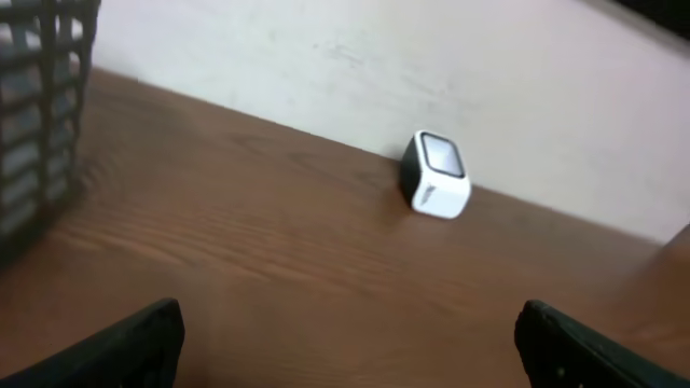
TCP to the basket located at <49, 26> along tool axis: 12.5 cm
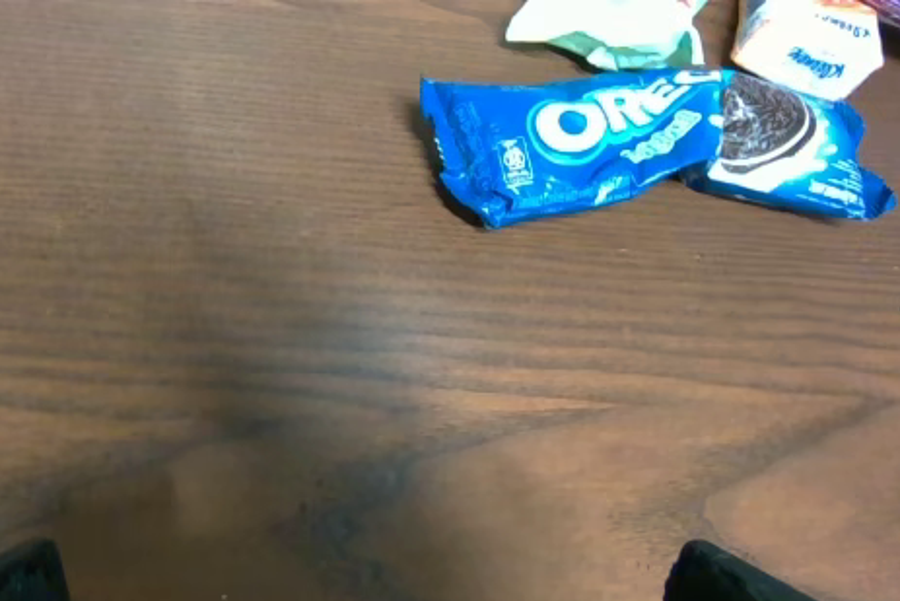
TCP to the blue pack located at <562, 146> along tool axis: 15.5 cm
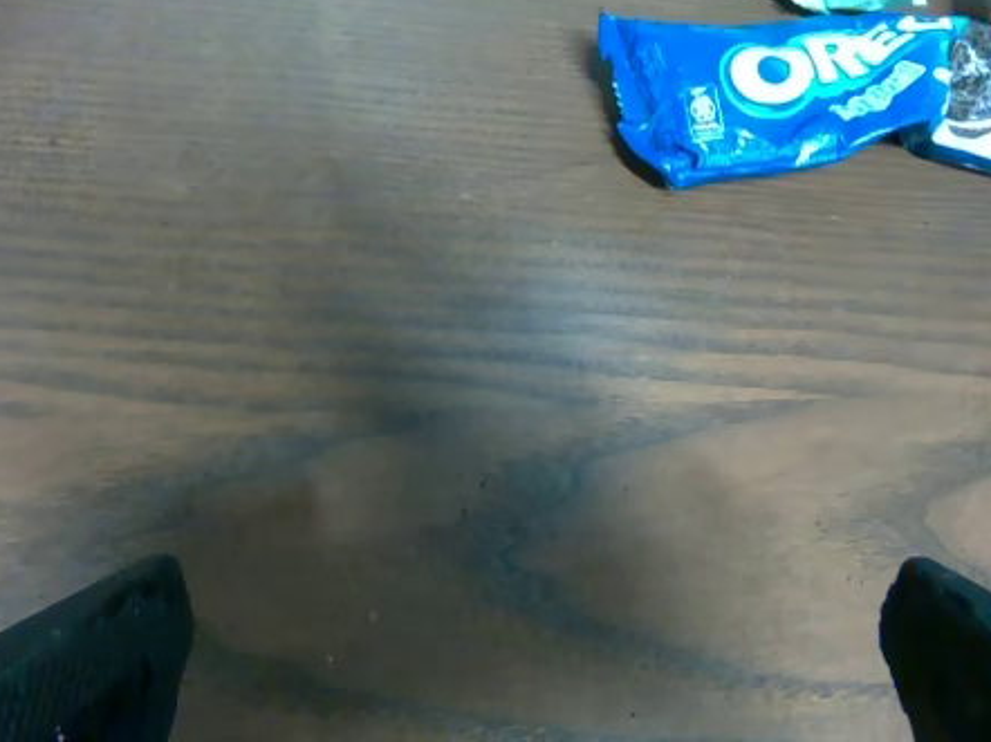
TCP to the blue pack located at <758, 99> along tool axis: 15.6 cm
